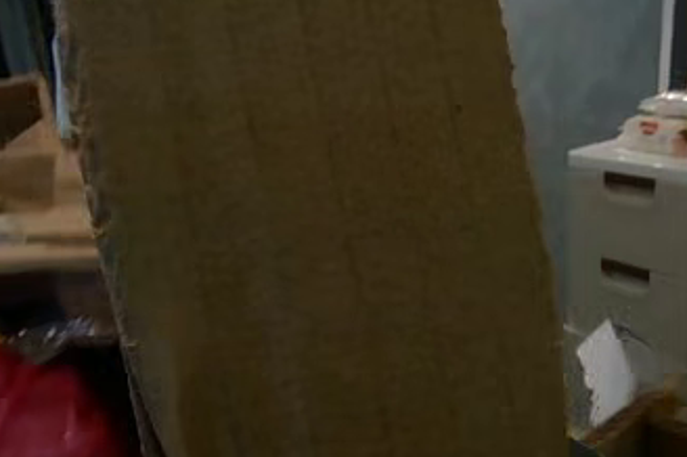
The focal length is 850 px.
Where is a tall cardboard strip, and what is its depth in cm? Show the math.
Position in the image: (308, 256)
Edges: (133, 362), (551, 284)
Apparent size = sqrt((551 - 133)**2 + (362 - 284)**2) = 425 px
Physical size ~ 4.0 cm
Distance from the camera = focal length * physical size / apparent size = 850 * 4.0 / 425 = 8.0 cm
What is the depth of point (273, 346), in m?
0.076
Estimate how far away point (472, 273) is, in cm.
8.0
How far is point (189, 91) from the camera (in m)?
0.075
